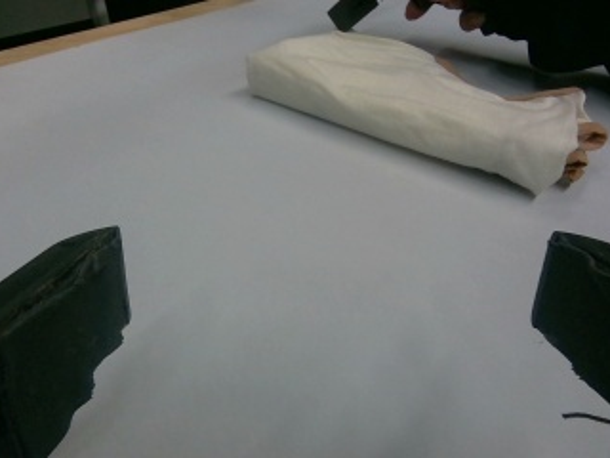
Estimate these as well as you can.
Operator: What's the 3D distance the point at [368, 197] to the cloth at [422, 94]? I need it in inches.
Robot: 3.4
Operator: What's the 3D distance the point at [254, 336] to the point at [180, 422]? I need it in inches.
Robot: 1.6
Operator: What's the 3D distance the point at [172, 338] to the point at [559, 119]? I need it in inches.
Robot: 9.3
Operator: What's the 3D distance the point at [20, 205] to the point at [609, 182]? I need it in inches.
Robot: 13.0
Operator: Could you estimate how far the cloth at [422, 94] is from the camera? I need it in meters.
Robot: 0.261
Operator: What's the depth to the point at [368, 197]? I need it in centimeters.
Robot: 22.6
